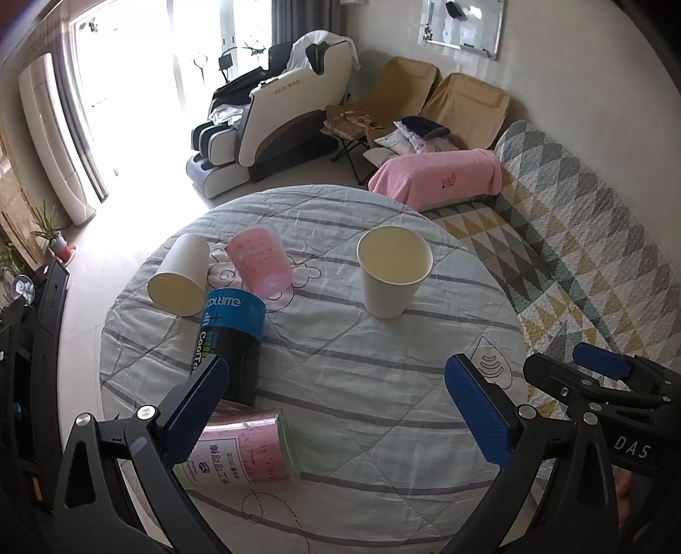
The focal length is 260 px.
Q: Is the separation between pixel [450, 265] and the camera under 700 mm? Reply YES or NO.
A: YES
Q: Is the separation between pixel [290, 113] and the camera under 600 mm? Reply YES or NO.
A: NO
Q: Is the separation between pixel [545, 339] and the camera under 460 mm? Reply YES or NO.
A: NO
Q: Is the separation between pixel [300, 301] and the camera under 130 mm? Reply YES or NO.
A: NO
Q: Is the separation between pixel [520, 184] and the camera under 2000 mm? Reply YES or NO.
A: YES
